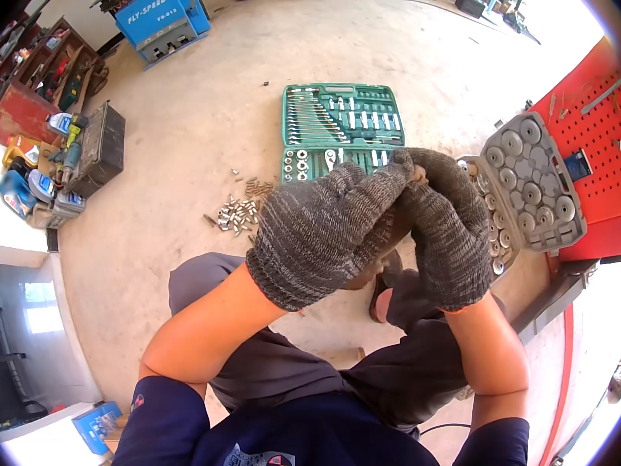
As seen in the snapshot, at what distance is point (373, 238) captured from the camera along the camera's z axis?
17.6 centimetres

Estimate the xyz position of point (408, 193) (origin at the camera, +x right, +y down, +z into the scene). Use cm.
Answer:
(7.1, -2.8, 16.1)

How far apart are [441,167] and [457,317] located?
0.135m

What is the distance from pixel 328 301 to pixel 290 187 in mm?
647

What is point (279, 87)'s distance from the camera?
0.899 metres

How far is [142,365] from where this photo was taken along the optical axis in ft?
0.721

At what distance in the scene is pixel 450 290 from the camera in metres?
0.158

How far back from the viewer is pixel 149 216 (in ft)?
2.746

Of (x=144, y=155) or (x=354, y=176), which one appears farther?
(x=144, y=155)

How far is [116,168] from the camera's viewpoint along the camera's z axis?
835mm

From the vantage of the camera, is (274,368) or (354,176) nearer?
(354,176)

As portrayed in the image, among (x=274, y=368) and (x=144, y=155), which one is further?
(x=144, y=155)

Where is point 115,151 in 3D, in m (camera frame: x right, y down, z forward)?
(-0.941, -0.407, 0.817)

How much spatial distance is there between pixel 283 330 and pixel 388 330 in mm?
365

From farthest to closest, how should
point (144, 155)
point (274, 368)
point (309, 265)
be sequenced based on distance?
point (144, 155)
point (274, 368)
point (309, 265)

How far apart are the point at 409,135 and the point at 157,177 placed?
3.521ft

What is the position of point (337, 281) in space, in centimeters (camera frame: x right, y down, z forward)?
(1.9, 3.5, 16.9)

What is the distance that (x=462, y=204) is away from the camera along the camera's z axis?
0.156 meters

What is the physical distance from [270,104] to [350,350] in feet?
3.258

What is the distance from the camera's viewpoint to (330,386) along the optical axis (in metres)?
0.387

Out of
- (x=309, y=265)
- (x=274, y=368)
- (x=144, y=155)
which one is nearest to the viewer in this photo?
(x=309, y=265)

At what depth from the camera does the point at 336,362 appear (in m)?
0.746

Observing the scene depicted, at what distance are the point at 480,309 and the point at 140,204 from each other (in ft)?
3.734
